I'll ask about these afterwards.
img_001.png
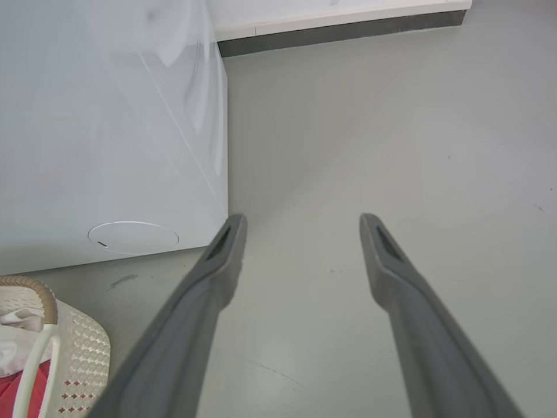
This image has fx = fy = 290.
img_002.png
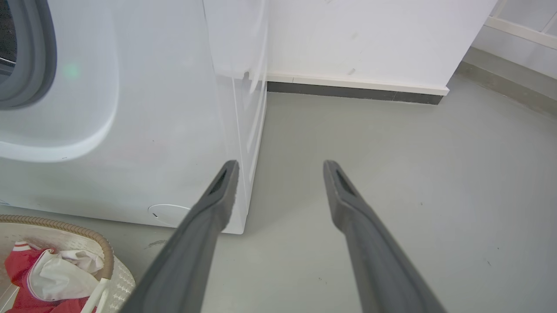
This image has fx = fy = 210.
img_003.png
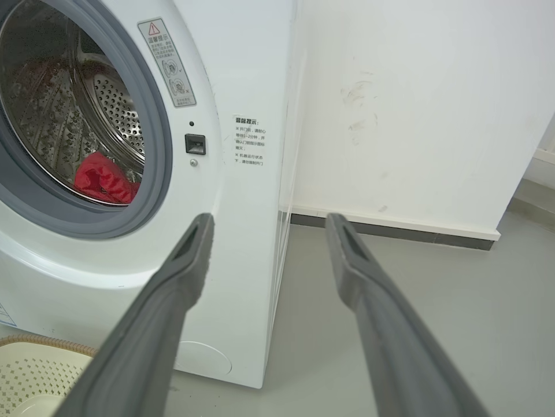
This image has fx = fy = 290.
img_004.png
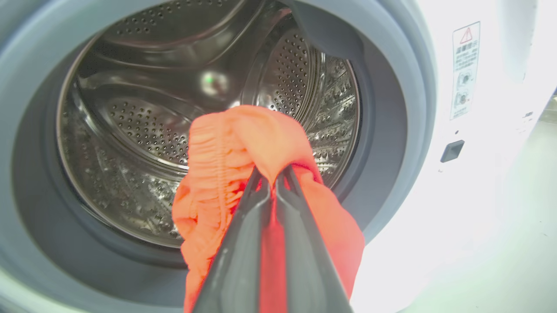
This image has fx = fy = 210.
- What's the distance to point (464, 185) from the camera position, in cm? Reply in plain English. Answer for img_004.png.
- The distance from the camera to point (464, 185) is 24.2 cm.
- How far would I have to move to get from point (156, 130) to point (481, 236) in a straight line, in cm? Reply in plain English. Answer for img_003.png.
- The 3D distance between point (156, 130) and point (481, 236) comes to 104.5 cm.
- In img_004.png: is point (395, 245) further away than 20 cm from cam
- Yes.
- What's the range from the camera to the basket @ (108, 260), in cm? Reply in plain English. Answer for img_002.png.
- The depth of the basket @ (108, 260) is 28.4 cm.
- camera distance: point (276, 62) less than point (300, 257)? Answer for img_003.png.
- Yes.
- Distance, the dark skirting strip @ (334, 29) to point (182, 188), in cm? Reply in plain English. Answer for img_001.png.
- The Euclidean distance from the dark skirting strip @ (334, 29) to point (182, 188) measures 68.9 cm.
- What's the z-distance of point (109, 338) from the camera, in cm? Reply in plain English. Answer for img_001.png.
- Point (109, 338) lies at roughly 43.2 cm from the camera.
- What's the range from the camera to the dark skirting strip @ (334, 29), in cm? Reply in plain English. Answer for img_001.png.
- From where the picture was taken, the dark skirting strip @ (334, 29) is about 76.2 cm away.
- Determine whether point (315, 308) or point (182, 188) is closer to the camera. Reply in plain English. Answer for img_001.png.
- Between point (315, 308) and point (182, 188), the one more in the foreground is point (182, 188).
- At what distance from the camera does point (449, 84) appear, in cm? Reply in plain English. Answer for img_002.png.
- The camera sees point (449, 84) at a depth of 95.3 cm.
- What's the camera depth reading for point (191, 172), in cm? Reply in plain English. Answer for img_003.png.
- By my estimate, point (191, 172) is 33.4 cm from the camera.
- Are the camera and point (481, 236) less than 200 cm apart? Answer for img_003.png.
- Yes.
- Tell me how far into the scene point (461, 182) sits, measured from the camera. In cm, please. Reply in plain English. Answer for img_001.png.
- The distance from the camera to point (461, 182) is 50.4 cm.
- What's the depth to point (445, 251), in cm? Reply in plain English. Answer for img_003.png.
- The camera is separated from point (445, 251) by 96.9 cm.
